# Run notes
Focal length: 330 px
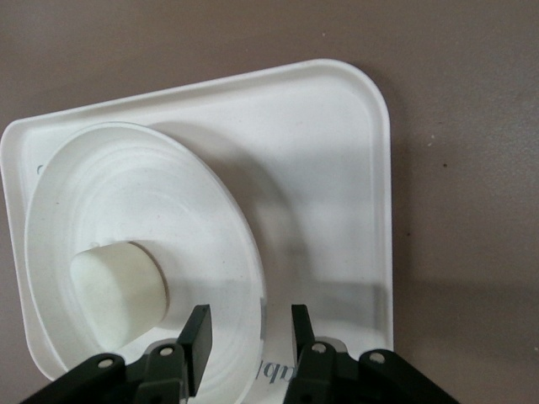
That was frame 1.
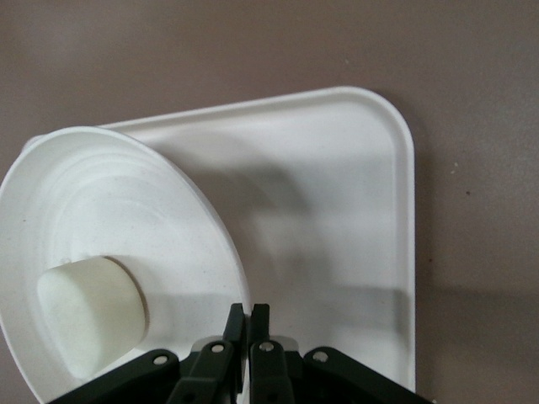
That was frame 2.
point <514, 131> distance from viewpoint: 139 millimeters.
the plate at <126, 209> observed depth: 191 millimeters.
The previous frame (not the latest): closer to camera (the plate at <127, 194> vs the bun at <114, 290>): The bun.
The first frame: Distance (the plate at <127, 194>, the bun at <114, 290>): 66 millimeters.
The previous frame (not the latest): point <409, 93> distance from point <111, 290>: 192 millimeters.
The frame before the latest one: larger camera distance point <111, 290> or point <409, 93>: Point <111, 290>.
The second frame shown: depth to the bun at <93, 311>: 172 millimeters.
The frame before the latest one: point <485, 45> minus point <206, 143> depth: -59 millimeters.
